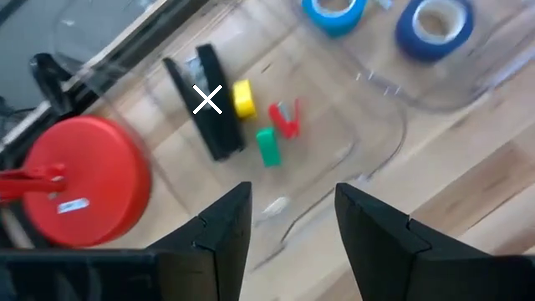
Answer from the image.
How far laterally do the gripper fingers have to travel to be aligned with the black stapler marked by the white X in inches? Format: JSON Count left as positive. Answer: {"left_in": 2.9}
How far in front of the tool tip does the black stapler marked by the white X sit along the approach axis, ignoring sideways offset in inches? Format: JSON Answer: {"value_in": 7.2}
